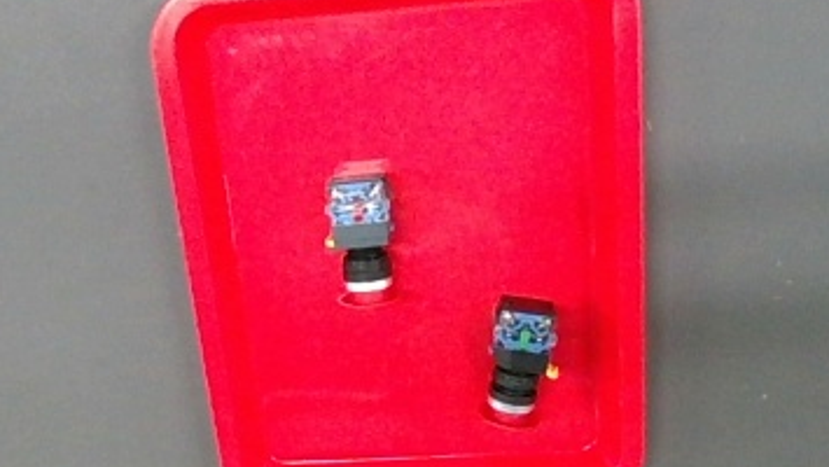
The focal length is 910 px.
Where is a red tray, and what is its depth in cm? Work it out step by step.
Position in the image: (482, 71)
Edges: (185, 249), (640, 221)
Size in pixels = √((640 − 185)² + (249 − 221)²) = 456 px
Physical size ≈ 26.7 cm
Distance = focal length × physical size / size in pixels = 910 × 26.7 / 456 = 53.3 cm
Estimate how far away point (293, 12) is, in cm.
51.3
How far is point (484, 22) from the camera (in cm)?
50.9
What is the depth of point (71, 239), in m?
0.57
